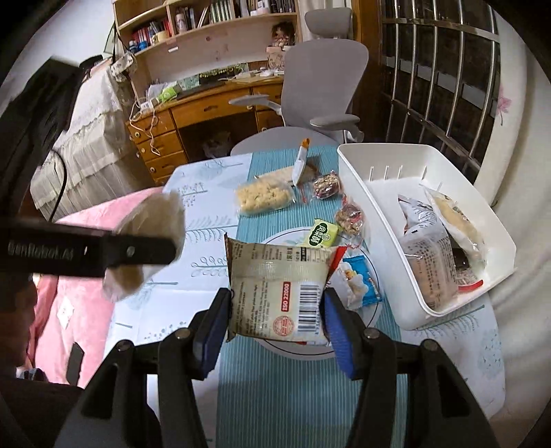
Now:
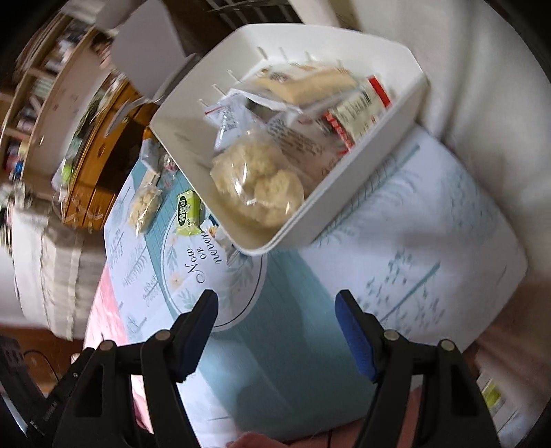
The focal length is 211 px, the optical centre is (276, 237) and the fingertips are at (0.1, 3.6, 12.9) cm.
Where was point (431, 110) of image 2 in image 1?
[502, 289]
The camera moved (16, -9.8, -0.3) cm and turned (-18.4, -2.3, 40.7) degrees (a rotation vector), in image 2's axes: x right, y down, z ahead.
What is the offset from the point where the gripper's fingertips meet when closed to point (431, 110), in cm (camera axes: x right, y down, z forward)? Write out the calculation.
Match in image 1: (502, 289)
Lens distortion: too large to triangulate
Estimated depth: about 14.3 cm
Right of the camera: about 16.1 cm
Down from the camera: about -13.2 cm
Offset = (right, down, depth) - fingertips = (16.1, -13.2, 14.3) - (0.1, 3.6, 12.9) = (16.0, -16.8, 1.4) cm
Between the fingers? no
